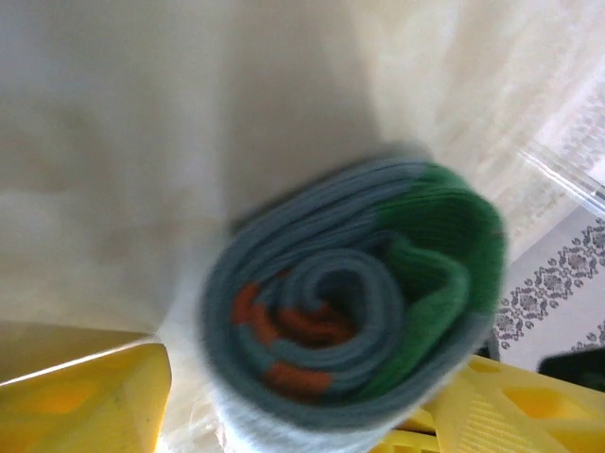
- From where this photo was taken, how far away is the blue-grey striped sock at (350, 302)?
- Somewhere near 83 mm.
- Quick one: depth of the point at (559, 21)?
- The camera is 100 mm from the point at (559, 21).
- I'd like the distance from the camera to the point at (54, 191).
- Its depth is about 48 mm.
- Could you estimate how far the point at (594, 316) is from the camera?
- It's 665 mm away.
